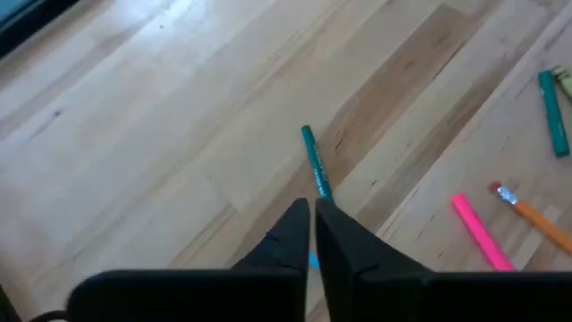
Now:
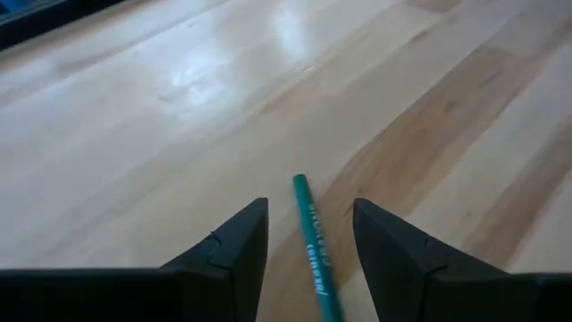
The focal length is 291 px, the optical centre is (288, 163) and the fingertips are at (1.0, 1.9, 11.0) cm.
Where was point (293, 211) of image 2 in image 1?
[302, 149]
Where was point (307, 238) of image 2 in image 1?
[313, 165]
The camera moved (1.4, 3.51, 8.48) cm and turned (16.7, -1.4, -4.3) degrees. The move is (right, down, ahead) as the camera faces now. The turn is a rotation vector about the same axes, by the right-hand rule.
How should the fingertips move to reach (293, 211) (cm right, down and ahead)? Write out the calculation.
Match in image 1: (302, 149)
Lens distortion: small
With the camera's turn undone = (302, 149) rotated by (-16.7, 1.4, 4.3) degrees = (307, 237)
Shift in y = 237 - 211 = 26 px
Pixels from centre = 237 - 163 = 74 px
Depth = (focal length × move down - pixels from centre × move ahead) / shift = (291 × 3.51 - 74 × 8.48) / 26 = (1021.41 - 627.52) / 26 = 393.89 / 26 = 15.1 cm
Right of the camera = (x - centre x) × depth / focal length = (293 - 288) × 15.1 / 291 = 0.3 cm
Down from the camera = (y - centre y) × depth / focal length = (211 - 163) × 15.1 / 291 = 2.5 cm
Offset = (right, down, depth) - fingertips = (0.3, 2.5, 15.1) - (1.0, 1.9, 11.0) = (-0.7, 0.6, 4.1) cm
Between the fingers? no
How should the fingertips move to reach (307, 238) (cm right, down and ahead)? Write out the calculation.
Match in image 1: (313, 165)
Lens distortion: small
With the camera's turn undone = (313, 165) rotated by (-16.7, 1.4, 4.3) degrees = (318, 255)
Shift in y = 255 - 238 = 17 px
Pixels from centre = 255 - 163 = 92 px
Depth = (focal length × move down - pixels from centre × move ahead) / shift = (291 × 3.51 - 92 × 8.48) / 17 = (1021.41 - 780.16) / 17 = 241.25 / 17 = 14.2 cm
Right of the camera = (x - centre x) × depth / focal length = (307 - 288) × 14.2 / 291 = 0.9 cm
Down from the camera = (y - centre y) × depth / focal length = (238 - 163) × 14.2 / 291 = 3.7 cm
Offset = (right, down, depth) - fingertips = (0.9, 3.7, 14.2) - (1.0, 1.9, 11.0) = (-0.1, 1.8, 3.2) cm
Between the fingers? no
